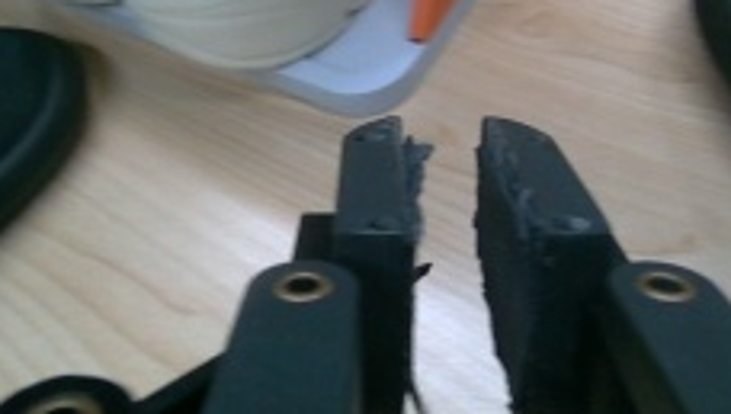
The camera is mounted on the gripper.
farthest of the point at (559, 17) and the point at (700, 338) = point at (559, 17)
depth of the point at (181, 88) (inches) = 10.7
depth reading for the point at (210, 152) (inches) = 10.0
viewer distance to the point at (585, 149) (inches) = 8.8
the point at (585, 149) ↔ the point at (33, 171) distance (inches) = 7.5
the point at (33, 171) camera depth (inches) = 9.9
